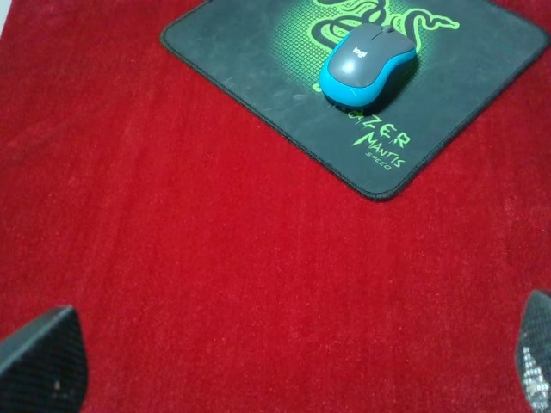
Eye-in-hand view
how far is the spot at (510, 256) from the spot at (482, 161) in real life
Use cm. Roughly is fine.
About 8 centimetres apart.

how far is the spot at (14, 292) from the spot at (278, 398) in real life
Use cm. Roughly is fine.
About 20 centimetres apart.

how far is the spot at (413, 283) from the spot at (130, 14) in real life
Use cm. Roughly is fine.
About 38 centimetres apart.

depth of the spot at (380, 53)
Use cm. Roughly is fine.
Close to 43 centimetres.

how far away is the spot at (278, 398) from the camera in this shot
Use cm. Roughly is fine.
33 centimetres from the camera.

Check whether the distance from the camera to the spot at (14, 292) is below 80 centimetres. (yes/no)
Yes

